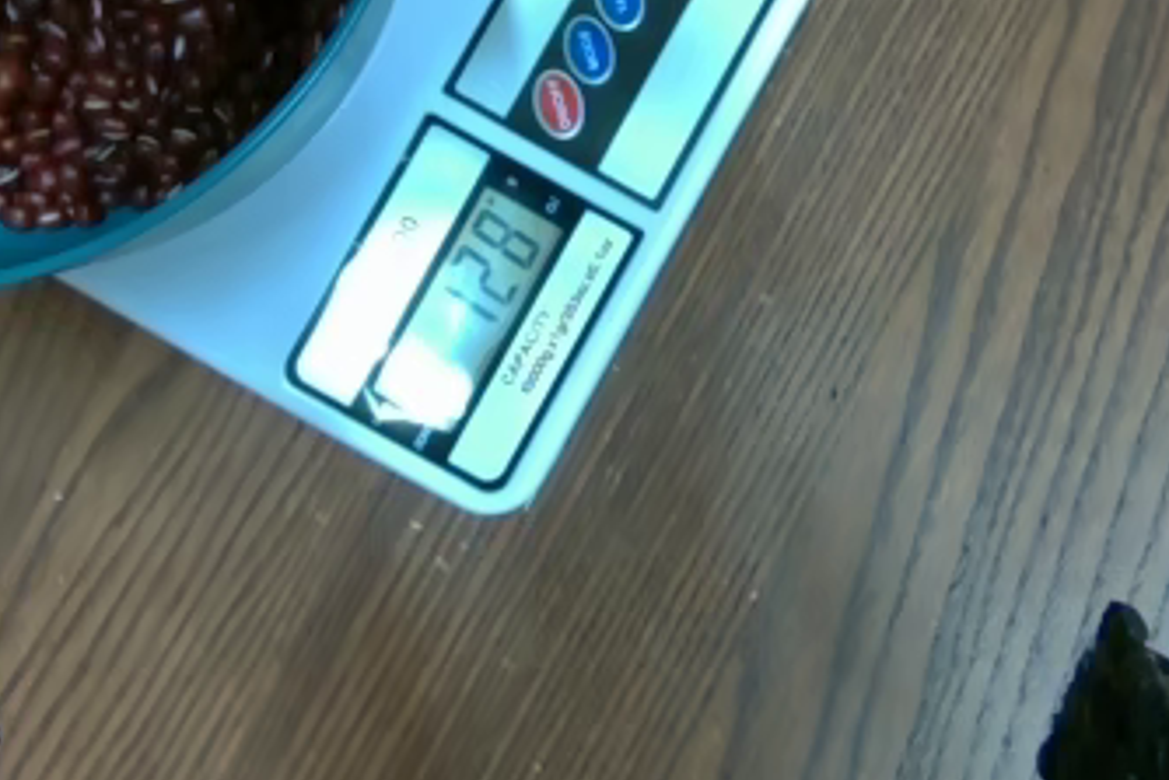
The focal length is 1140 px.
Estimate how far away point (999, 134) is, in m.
0.271
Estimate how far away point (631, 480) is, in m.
0.267
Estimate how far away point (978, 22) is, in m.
0.274
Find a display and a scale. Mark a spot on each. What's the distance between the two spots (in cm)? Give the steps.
Display: at (491, 267), depth ≈ 25.6 cm
Scale: at (407, 285), depth ≈ 25.5 cm
Difference in the image plane ≈ 1.9 cm
Depth difference = 25.6 - 25.5 = 0.1 cm
Distance = √(difference in the image plane² + depth difference²) = √(1.9² + 0.1²) = 1.9 cm
